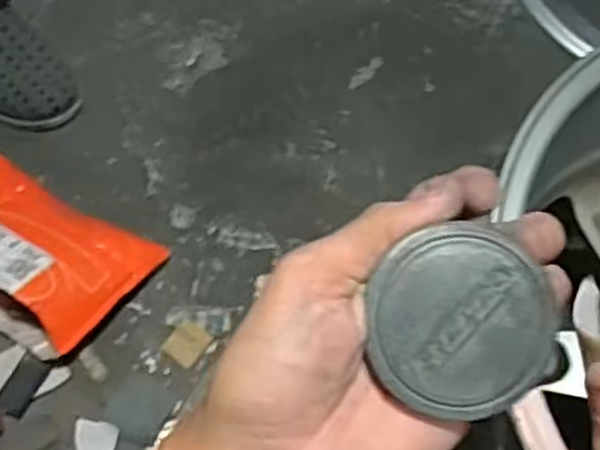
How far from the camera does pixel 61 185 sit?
0.88 meters

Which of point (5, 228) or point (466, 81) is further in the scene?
point (466, 81)

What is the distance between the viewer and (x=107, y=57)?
3.094 feet

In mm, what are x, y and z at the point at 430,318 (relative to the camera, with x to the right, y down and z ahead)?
(44, 31, 266)

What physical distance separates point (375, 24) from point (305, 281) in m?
0.81

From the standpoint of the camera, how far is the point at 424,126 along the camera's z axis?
0.94m

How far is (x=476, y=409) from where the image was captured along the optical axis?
0.875 feet

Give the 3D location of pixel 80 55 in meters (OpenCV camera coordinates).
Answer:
(-0.263, -0.203, 0.940)

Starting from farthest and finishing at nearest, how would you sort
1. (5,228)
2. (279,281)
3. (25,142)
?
(25,142) > (5,228) > (279,281)

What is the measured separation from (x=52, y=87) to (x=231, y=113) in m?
0.20

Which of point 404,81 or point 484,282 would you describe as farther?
point 404,81

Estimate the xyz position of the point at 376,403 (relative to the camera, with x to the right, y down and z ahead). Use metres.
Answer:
(0.026, 0.062, 0.273)

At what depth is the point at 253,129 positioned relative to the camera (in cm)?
90.8

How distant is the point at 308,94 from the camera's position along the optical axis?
94.4cm

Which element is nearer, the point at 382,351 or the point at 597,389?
the point at 597,389

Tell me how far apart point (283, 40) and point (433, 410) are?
77.1 cm

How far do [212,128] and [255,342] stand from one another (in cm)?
68.0

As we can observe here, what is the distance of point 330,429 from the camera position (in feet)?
0.86

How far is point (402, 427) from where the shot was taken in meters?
0.27

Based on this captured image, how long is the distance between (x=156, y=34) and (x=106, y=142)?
16.1 cm

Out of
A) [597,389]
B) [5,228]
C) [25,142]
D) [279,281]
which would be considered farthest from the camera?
[25,142]

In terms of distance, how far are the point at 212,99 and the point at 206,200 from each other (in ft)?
0.44

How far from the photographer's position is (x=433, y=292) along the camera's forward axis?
26.6cm
